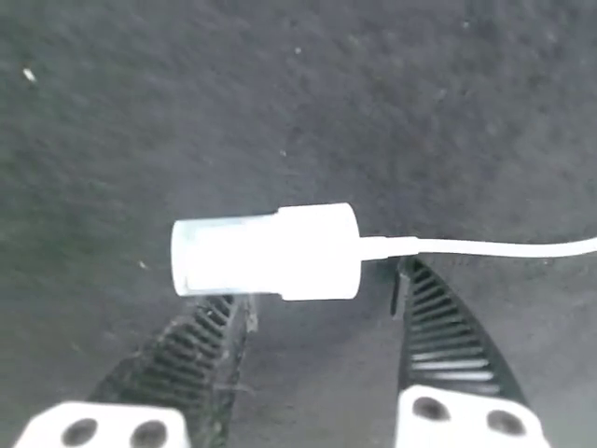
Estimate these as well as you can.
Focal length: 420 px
Query: For this photo, is the spot at (554, 16) or the spot at (443, 430) closer to the camera?
Result: the spot at (443, 430)
Query: For this photo, is the spot at (446, 197) or the spot at (34, 429) closer to the camera?
Result: the spot at (34, 429)
Query: For this photo, is the spot at (409, 49) or the spot at (130, 330) closer to the camera?
Result: the spot at (409, 49)
Query: What's the camera's distance to the spot at (334, 180)?
Result: approx. 10.3 cm
